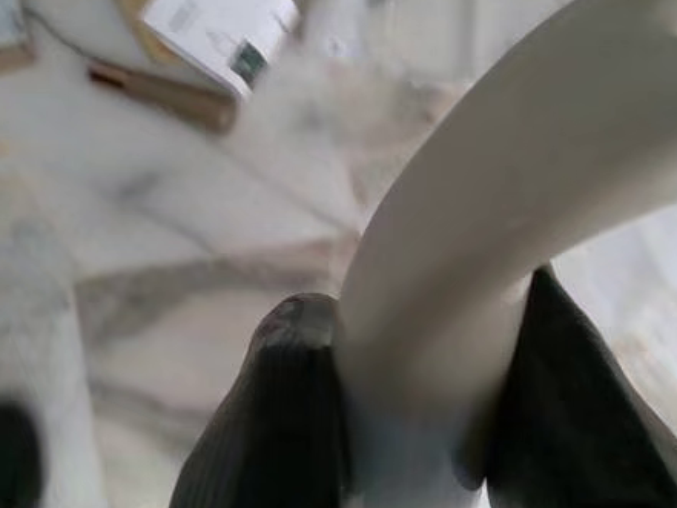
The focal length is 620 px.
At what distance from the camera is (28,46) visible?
645mm

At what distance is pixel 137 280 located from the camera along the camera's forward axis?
64.6 centimetres

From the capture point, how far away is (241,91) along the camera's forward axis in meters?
0.652

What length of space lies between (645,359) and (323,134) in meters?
0.432

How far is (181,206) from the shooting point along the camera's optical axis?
656 mm

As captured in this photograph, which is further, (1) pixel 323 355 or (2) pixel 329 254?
(2) pixel 329 254

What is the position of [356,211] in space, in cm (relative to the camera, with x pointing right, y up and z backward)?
(1.9, 4.6, -67.5)

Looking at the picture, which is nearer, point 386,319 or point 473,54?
point 386,319

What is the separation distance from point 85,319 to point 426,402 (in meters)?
0.635

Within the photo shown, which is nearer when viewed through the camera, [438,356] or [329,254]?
[438,356]

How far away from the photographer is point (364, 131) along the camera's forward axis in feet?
2.235

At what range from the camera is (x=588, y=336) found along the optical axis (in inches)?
2.79

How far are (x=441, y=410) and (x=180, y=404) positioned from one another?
0.612m

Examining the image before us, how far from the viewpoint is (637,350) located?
27.51 inches

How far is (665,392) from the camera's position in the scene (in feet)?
2.292

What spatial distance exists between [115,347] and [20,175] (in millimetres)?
210

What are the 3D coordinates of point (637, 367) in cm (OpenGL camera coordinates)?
(32.8, -12.5, -69.7)

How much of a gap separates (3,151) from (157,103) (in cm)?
17.2

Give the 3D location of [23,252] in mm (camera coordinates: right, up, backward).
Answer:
(-333, 2, -639)

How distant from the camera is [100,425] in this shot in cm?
62.9

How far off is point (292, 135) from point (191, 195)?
12.6cm
